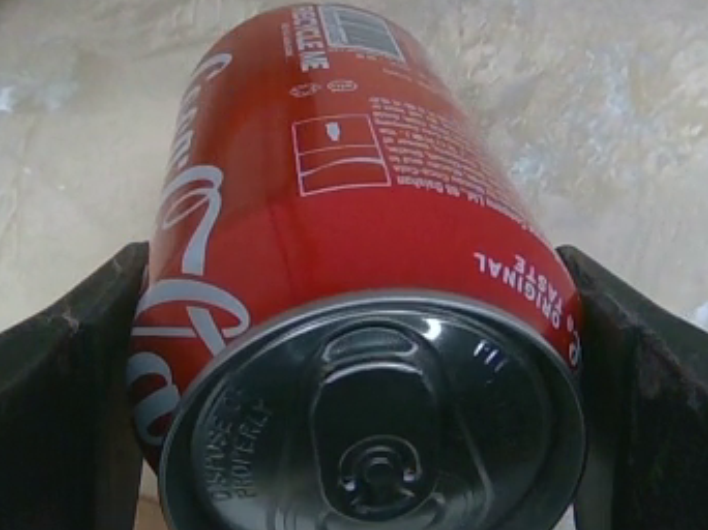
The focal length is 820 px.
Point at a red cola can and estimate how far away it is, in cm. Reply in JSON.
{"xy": [357, 344], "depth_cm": 9.1}
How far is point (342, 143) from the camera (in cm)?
11.3
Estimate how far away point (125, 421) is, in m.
0.119
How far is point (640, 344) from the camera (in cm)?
10.2
